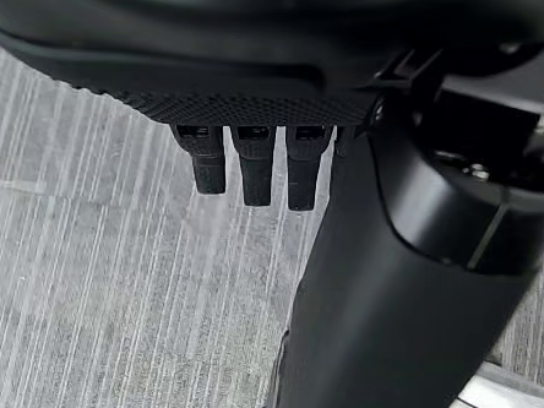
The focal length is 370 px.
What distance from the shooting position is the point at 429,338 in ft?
0.212

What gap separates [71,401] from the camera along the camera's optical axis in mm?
617

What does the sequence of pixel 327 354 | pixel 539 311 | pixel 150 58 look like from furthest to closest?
1. pixel 539 311
2. pixel 327 354
3. pixel 150 58

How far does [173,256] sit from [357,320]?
0.569m

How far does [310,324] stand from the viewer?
0.080 m

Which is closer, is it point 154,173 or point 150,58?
point 150,58

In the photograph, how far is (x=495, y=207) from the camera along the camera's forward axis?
0.050m

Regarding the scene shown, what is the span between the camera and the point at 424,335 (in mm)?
64

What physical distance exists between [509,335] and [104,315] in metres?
0.600

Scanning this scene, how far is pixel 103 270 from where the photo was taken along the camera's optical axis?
629 millimetres

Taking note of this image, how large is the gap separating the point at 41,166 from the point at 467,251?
0.759 m

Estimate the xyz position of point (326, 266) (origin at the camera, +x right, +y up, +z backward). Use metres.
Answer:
(0.011, -0.012, -0.074)

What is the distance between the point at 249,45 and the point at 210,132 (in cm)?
6.4

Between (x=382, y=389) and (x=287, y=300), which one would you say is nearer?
(x=382, y=389)

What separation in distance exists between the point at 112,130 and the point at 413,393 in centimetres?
67.4

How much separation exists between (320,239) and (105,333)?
63.5 centimetres

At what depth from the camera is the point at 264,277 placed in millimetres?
571

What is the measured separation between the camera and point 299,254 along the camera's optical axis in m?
0.562

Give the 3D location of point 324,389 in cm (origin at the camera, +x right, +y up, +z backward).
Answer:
(1.1, -3.9, -8.0)

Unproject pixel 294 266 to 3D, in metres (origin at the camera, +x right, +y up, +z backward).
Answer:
(0.034, -0.094, -0.562)

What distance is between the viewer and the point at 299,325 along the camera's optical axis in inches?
3.44

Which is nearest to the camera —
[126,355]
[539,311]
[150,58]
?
[150,58]

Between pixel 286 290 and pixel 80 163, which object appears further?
pixel 80 163
